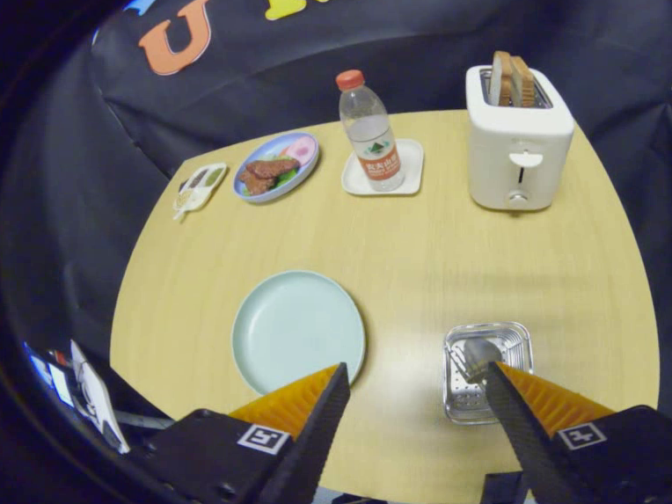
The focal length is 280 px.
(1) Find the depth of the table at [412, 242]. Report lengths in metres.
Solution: About 0.379 m
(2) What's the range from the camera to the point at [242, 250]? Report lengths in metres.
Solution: About 0.503 m
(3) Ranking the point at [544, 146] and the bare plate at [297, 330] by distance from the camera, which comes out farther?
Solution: The bare plate at [297, 330]
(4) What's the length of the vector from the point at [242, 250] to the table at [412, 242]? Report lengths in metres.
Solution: About 0.305 m
